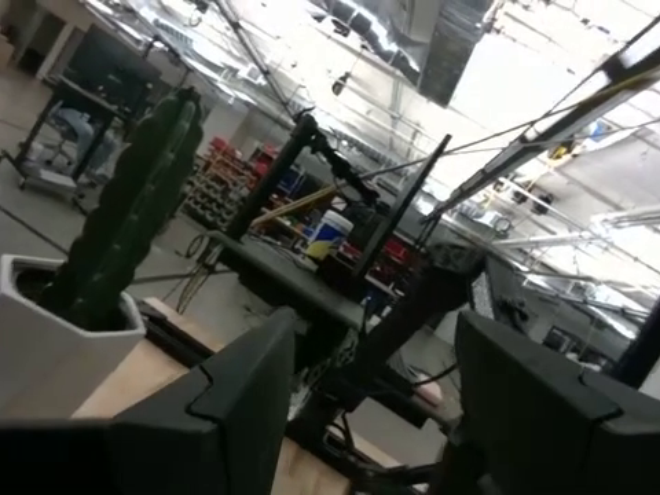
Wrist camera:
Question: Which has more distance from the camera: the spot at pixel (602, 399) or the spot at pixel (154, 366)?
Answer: the spot at pixel (154, 366)

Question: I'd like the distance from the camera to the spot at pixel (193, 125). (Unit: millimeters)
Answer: approx. 419 mm

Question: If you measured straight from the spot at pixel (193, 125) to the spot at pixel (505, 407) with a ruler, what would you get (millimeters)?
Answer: approx. 401 mm

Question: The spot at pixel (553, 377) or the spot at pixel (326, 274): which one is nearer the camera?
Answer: the spot at pixel (553, 377)

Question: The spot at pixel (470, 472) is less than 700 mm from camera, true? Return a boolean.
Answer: true

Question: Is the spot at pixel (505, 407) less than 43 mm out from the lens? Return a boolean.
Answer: false

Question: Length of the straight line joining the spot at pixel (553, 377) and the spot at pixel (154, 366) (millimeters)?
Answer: approx. 715 mm

